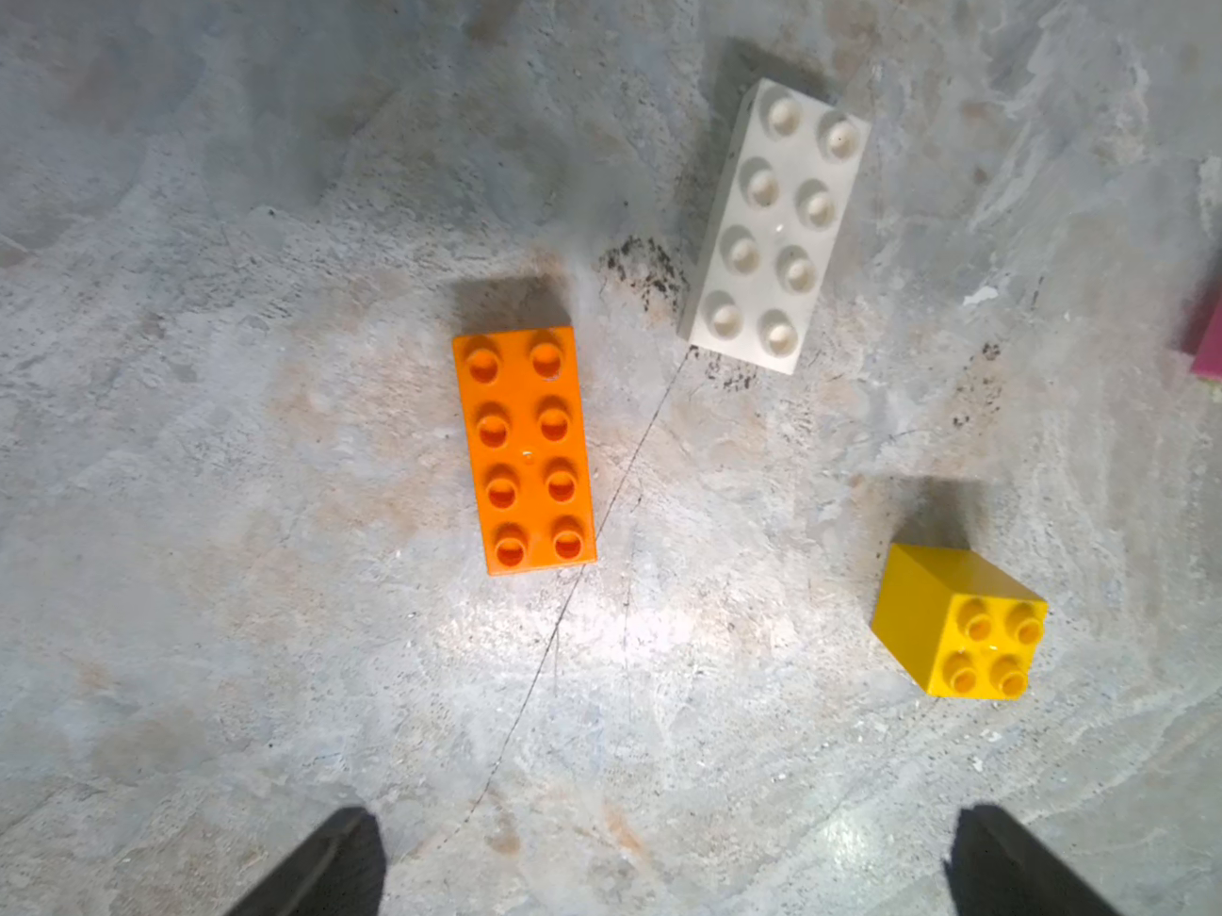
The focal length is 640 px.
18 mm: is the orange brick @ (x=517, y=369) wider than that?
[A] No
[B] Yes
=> [B]
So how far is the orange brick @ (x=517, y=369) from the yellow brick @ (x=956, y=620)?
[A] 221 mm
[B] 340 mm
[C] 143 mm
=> [C]
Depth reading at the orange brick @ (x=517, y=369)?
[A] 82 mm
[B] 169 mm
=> [B]
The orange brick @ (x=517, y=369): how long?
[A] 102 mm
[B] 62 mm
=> [B]
